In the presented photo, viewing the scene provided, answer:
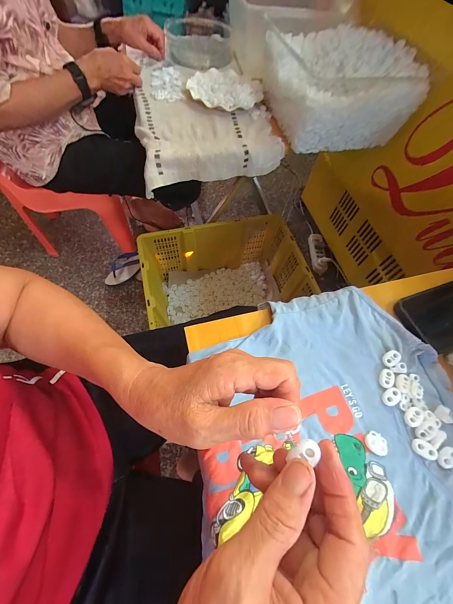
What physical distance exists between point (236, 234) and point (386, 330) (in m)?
0.579

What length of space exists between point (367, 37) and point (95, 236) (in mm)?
1038

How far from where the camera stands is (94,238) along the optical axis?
100.5cm

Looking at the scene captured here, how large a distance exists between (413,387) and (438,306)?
0.351 m

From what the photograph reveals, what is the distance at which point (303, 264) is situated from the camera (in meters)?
0.725

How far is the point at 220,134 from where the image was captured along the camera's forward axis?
0.560m

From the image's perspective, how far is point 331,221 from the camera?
3.247ft

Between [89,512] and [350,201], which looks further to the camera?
[350,201]

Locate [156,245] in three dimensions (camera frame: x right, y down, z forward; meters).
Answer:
(-0.222, -0.180, 0.761)

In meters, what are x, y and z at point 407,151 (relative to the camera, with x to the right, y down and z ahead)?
(0.441, -0.367, 0.583)

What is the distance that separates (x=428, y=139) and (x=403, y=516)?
70.2 centimetres

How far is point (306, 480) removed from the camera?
139mm

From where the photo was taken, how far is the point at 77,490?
0.860 ft

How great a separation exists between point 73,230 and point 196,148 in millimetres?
770

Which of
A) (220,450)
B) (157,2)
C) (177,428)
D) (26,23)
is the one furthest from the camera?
(157,2)

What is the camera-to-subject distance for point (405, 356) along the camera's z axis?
0.294 meters

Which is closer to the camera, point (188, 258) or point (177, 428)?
point (177, 428)

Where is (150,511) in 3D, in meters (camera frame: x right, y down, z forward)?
(-0.102, 0.282, 0.324)

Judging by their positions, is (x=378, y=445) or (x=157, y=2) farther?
(x=157, y=2)

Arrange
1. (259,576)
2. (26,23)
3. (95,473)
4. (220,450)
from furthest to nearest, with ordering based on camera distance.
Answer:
(26,23) → (95,473) → (220,450) → (259,576)

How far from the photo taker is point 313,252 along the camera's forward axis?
3.379ft

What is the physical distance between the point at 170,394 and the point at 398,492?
25.1cm

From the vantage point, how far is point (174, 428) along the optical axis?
6.31 inches
